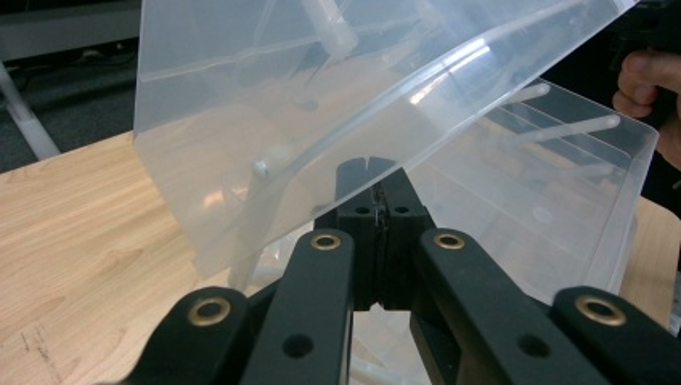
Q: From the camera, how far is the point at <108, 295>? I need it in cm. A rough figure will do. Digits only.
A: 29
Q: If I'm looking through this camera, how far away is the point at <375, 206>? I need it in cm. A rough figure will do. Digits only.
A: 9
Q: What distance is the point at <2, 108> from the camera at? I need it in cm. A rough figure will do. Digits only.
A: 138
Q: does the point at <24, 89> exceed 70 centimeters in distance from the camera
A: yes
